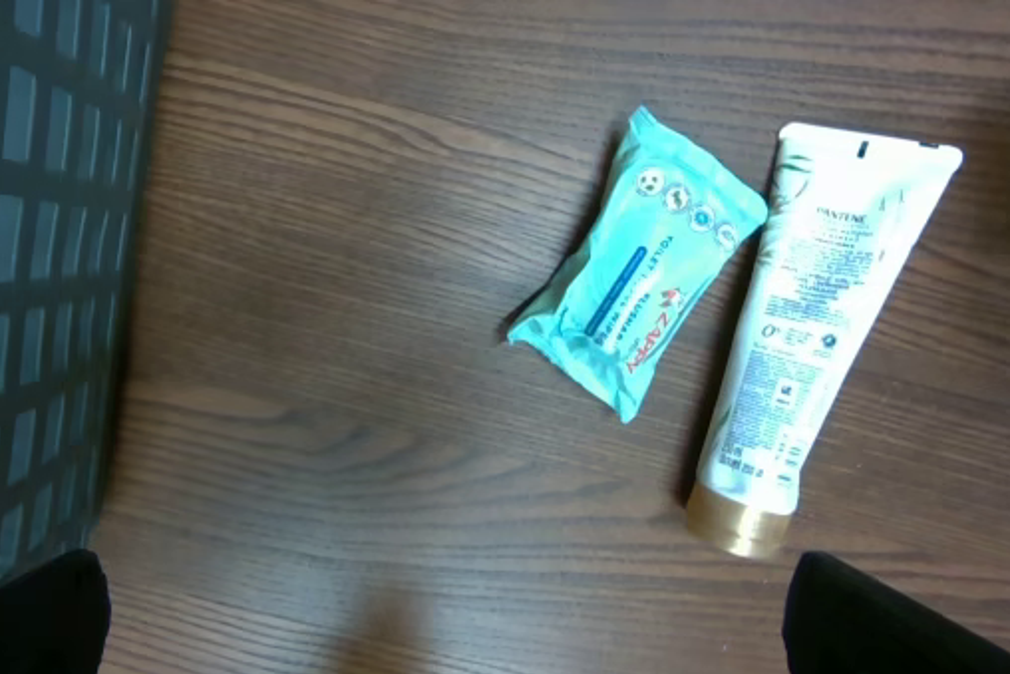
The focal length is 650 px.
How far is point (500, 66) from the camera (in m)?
0.32
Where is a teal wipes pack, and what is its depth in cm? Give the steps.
Pixel: (682, 211)
Edge pixels: (563, 371), (708, 153)
Apparent size = √((708 − 563)² + (371 − 153)²) = 262 px
Physical size ≈ 12.5 cm
Depth = focal length × physical size / apparent size = 650 × 12.5 / 262 = 31.0 cm
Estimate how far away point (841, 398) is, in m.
0.35
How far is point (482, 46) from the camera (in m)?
0.32
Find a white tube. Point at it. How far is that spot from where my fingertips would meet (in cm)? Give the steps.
Where the fingertips would meet: pixel (430, 588), depth ≈ 9.5 cm
White tube: pixel (859, 181), depth ≈ 31.7 cm
Forward = object depth − fingertip depth = 31.7 − 9.5 = 22.2 cm
Right of the fingertips ≈ 21.0 cm
Down from the fingertips ≈ -12.2 cm
Straight-line distance = √(forward² + right² + down²) = √(22.2² + 21.0² + (-12.2)²) = 32.9 cm
